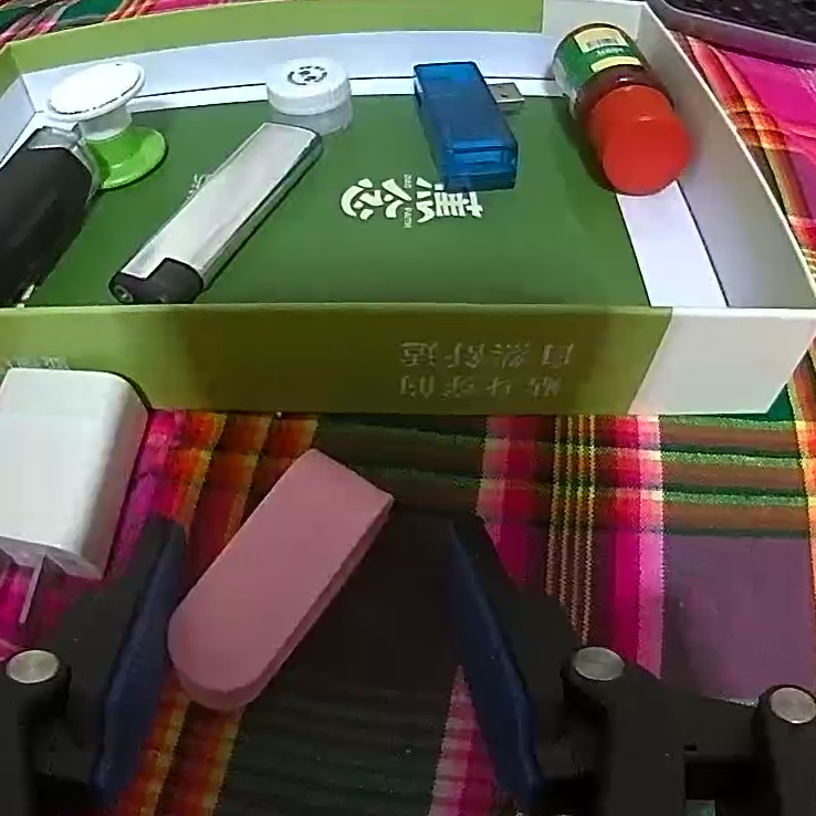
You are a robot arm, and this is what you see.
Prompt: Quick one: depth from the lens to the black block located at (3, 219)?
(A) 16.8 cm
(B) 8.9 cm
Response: A

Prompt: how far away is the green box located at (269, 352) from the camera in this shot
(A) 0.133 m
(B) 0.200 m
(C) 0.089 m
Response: A

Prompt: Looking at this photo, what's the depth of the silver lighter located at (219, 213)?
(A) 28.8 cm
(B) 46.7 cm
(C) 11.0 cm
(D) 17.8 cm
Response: D

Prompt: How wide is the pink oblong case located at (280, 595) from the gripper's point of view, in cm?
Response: 2.0 cm

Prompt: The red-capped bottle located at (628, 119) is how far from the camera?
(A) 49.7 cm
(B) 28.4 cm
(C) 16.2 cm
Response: C

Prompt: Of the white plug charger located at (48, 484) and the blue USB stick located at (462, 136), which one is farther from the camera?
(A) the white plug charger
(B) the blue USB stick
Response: B

